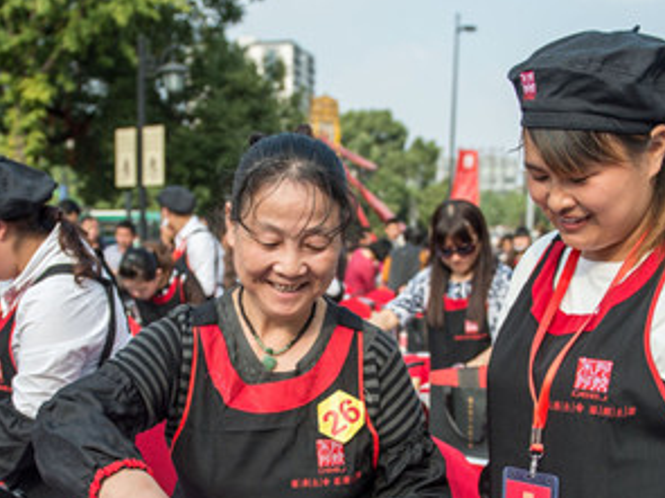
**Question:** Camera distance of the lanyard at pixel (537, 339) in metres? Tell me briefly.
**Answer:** 1.48 meters or so.

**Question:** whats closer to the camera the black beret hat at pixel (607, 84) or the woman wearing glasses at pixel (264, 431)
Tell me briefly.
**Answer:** The black beret hat is the nearer one.

